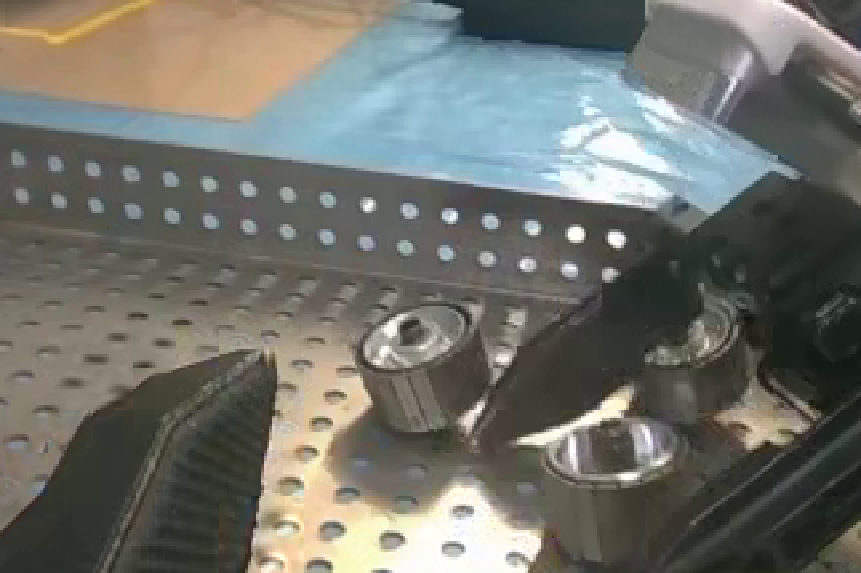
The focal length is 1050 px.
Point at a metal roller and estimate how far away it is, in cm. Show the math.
Position in the image: (425, 363)
Edge pixels: (367, 389), (484, 350)
Size in pixels = √((484 − 367)² + (389 − 350)²) = 123 px
Real size ≈ 3.4 cm
Depth = focal length × real size / size in pixels = 1050 × 3.4 / 123 = 29.0 cm
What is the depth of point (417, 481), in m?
0.269
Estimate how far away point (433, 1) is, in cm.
80.3
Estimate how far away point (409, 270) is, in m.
0.367
